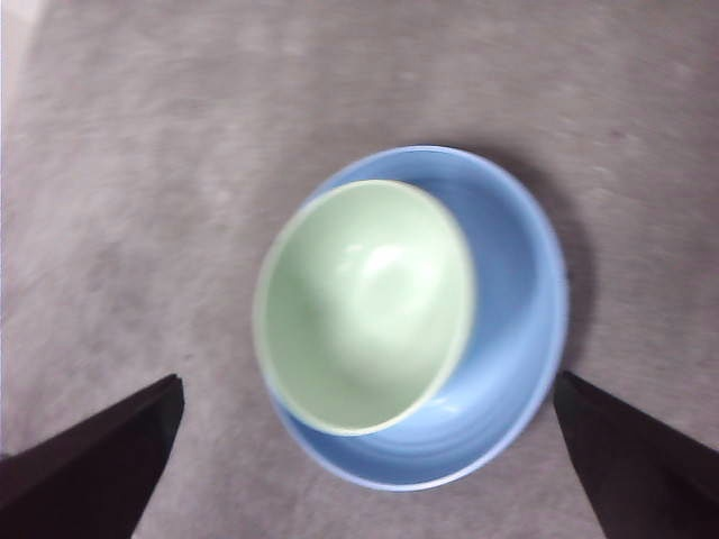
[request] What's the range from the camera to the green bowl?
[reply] 337 mm.
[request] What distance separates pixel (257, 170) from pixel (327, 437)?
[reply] 224 mm.
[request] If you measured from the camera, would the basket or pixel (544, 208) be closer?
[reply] I can't see the basket here.
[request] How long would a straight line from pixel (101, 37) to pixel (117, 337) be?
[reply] 377 mm.
